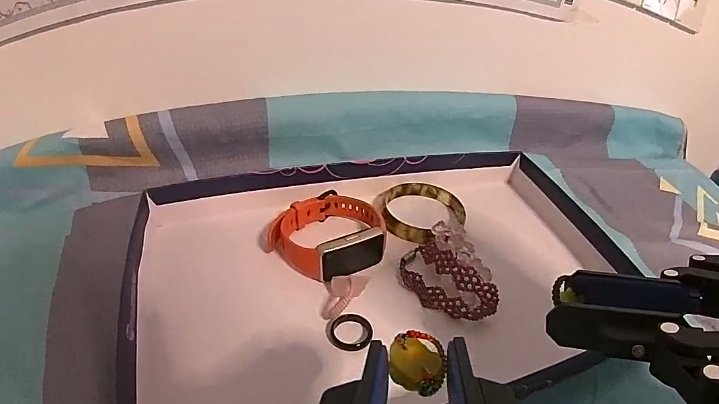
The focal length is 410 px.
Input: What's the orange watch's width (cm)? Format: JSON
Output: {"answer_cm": 6.9}
